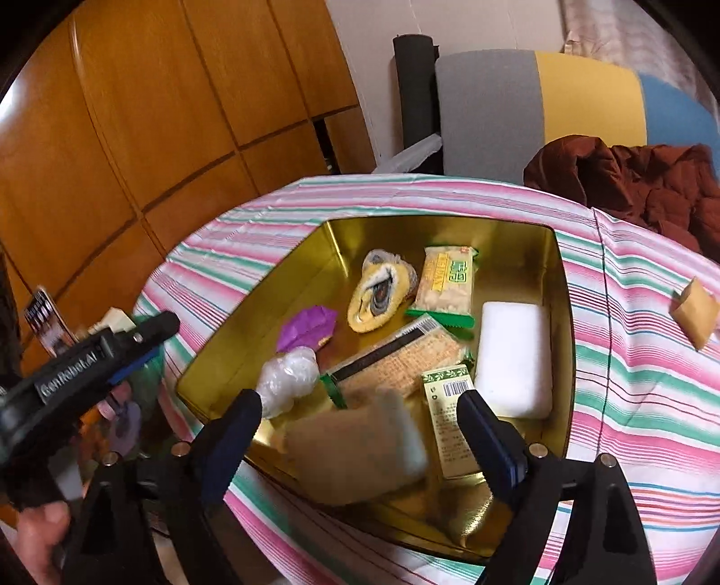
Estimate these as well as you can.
> From this vantage point, how far off is pixel <266, 527> in centimetres? Number only.
15
> Is pixel <432, 141> less than 50 cm from the camera? Yes or no?
no
> Pixel <332, 415> from pixel <432, 141>, distance in centimetres? Number only.
97
> Could you estimate how far pixel <332, 415> is from the camera in centimetres? Number only.
15
> Checking: how far is pixel <194, 249> from my camera right now in centimetres? Number only.
60
> how far away is pixel <336, 478> from the camera in this shot
Give it in centimetres. Number only.
13
> Is pixel <156, 373> less than 20 cm from the camera? Yes or no?
no
> distance from camera to pixel <578, 443> in centimetres? Number only.
13
